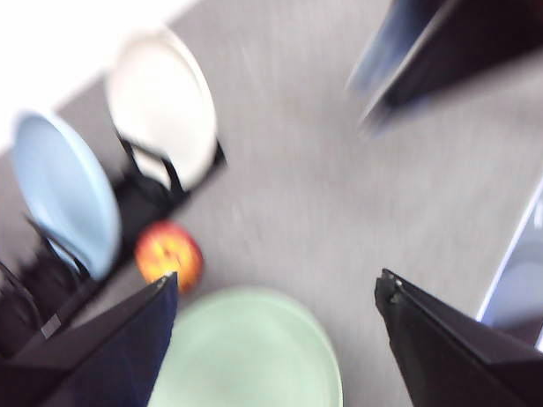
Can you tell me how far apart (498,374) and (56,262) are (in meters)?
0.541

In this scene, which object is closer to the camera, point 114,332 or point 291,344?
point 114,332

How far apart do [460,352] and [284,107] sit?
22.41 inches

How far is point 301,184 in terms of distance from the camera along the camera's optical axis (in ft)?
1.735

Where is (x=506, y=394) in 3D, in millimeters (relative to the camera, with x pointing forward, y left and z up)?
(71, -42, -34)

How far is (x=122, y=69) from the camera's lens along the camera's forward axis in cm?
54.3

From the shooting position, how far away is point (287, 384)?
15.27 inches

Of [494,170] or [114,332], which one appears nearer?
[114,332]

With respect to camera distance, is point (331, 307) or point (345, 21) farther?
point (345, 21)

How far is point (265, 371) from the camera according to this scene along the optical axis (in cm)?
39.9

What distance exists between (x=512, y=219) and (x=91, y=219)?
1.564 ft

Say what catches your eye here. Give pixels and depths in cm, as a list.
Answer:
- plate [247,356]: 41.1 cm
- apple [168,254]: 43.4 cm

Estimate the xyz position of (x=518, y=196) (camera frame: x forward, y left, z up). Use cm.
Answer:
(45.3, -28.1, 0.8)

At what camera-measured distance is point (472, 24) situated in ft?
0.467

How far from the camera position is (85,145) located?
401 millimetres

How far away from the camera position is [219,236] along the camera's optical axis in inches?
20.01

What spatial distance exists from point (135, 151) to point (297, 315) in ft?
1.044

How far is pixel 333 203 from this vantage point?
501 millimetres
